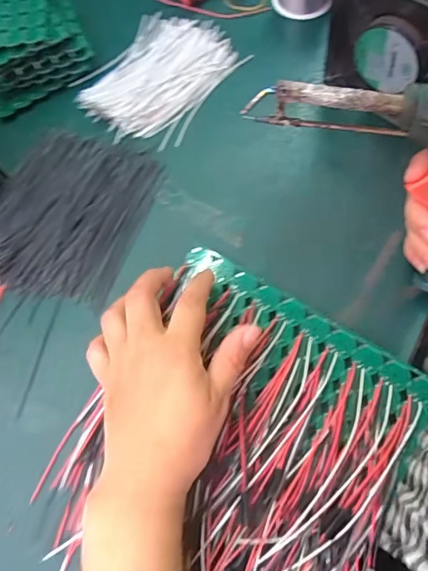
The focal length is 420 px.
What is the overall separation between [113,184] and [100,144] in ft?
0.15

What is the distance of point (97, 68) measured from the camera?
446mm

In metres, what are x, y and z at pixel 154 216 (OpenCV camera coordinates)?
(-0.052, -0.065, 0.383)

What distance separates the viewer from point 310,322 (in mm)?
321

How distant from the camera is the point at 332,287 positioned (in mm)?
338

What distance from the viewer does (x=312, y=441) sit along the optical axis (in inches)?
11.49

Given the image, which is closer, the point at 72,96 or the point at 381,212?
the point at 381,212

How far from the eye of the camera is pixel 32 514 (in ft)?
1.02

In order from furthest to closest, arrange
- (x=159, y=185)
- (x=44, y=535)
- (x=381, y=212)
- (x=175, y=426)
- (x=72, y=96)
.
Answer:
1. (x=72, y=96)
2. (x=159, y=185)
3. (x=381, y=212)
4. (x=44, y=535)
5. (x=175, y=426)

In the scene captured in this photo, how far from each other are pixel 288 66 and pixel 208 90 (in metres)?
0.09

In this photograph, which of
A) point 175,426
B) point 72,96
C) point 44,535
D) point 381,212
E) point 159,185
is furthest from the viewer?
point 72,96

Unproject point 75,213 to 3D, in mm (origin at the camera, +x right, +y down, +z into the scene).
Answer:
(-120, -66, 382)

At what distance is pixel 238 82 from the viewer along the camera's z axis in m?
0.43

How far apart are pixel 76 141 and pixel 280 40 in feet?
0.82

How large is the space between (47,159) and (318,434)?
0.34m

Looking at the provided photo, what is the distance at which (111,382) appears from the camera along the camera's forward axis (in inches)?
11.14

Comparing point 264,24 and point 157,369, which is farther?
point 264,24

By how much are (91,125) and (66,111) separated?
0.118 ft

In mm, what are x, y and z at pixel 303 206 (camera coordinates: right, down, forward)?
(82, -74, 371)

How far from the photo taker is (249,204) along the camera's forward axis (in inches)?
14.74

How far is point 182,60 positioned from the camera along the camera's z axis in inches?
17.04

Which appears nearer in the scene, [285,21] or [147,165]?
[147,165]

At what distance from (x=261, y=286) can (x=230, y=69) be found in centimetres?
25.2
